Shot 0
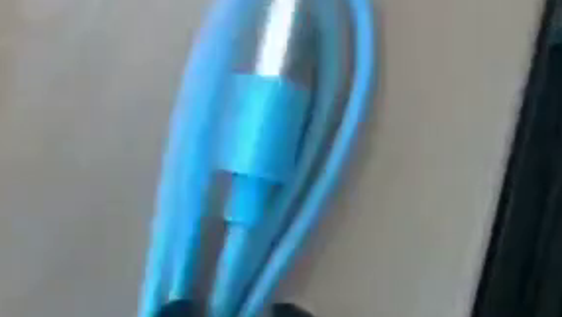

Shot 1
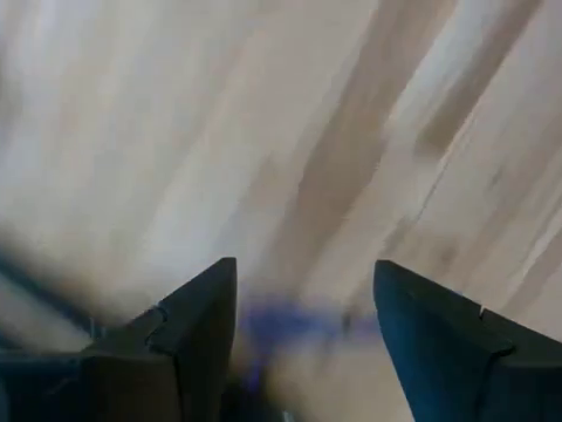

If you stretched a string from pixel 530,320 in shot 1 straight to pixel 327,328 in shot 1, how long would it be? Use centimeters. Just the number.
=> 14.1
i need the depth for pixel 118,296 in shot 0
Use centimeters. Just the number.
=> 9.2
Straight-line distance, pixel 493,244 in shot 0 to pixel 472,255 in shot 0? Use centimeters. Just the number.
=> 0.5
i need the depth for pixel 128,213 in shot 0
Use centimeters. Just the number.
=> 9.1
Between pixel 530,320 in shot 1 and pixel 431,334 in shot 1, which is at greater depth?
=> pixel 530,320 in shot 1
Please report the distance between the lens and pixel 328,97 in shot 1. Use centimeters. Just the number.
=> 26.8
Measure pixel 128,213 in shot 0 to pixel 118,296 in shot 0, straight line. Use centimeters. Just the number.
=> 1.3
